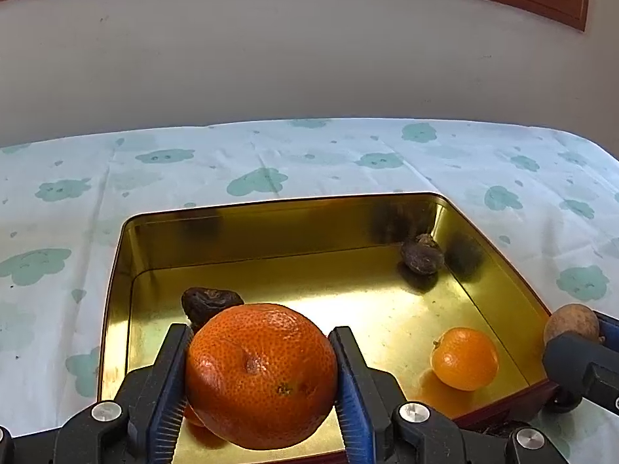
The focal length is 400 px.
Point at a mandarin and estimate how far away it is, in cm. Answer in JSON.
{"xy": [262, 365], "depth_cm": 9.5}
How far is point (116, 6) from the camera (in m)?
0.52
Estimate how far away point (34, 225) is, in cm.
33.6
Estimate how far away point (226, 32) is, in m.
0.57
